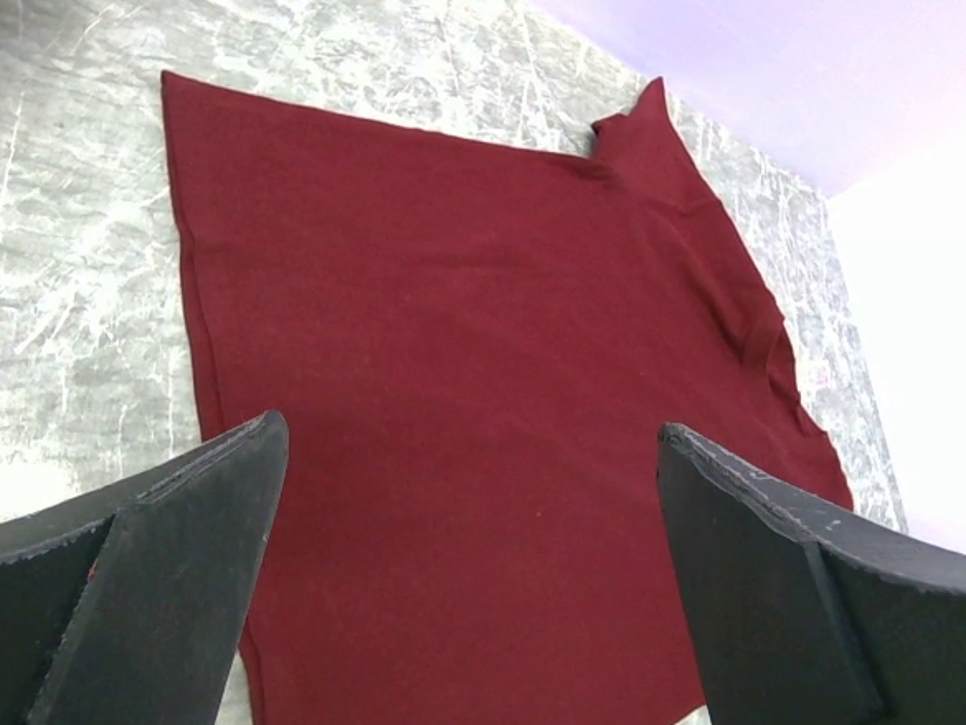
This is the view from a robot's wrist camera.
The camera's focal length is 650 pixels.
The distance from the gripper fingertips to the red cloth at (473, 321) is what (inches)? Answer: 12.6
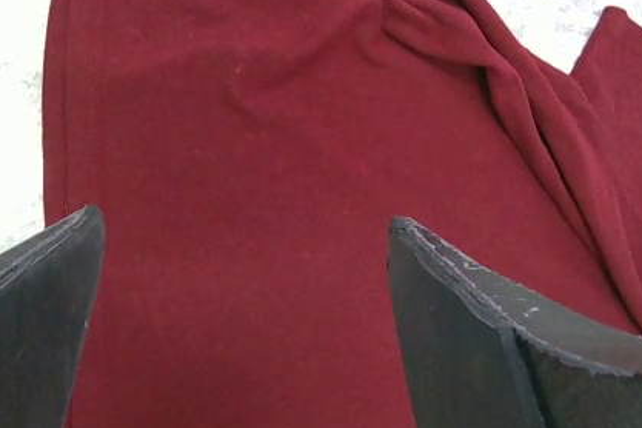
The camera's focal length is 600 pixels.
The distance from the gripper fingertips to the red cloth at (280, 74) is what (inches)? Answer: 8.4
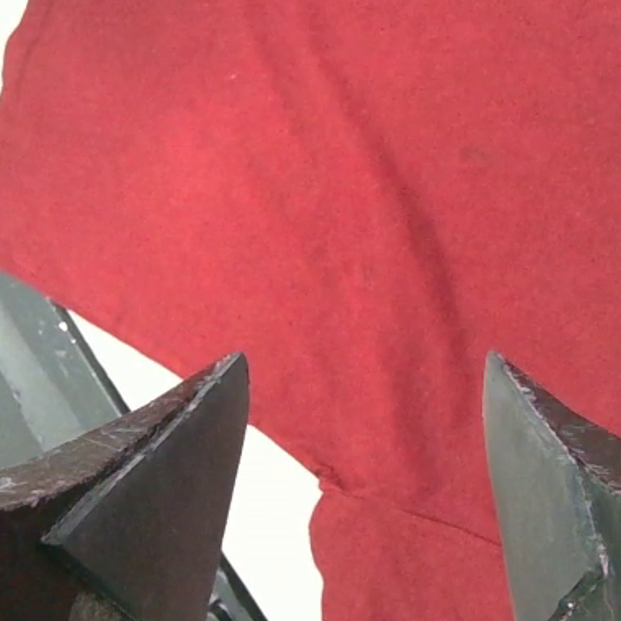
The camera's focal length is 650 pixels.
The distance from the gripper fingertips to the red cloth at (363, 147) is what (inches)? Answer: 7.7
